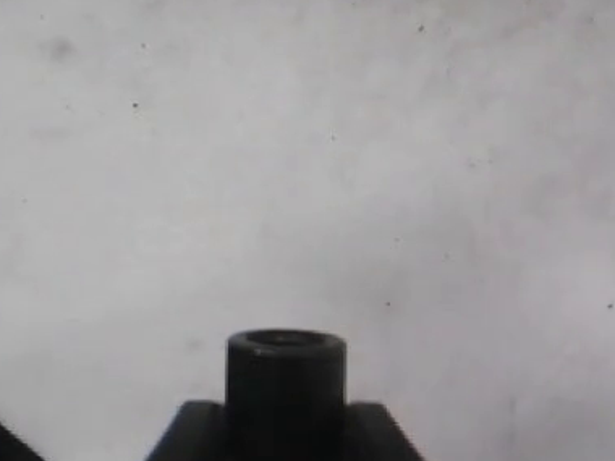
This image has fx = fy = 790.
**Question:** Estimate depth: the point at (131, 324). I need it in millimeters.
**Answer:** 297

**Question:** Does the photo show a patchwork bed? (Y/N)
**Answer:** N.

**Question:** Does the photo show a short black cylindrical sleeve? (Y/N)
**Answer:** Y.

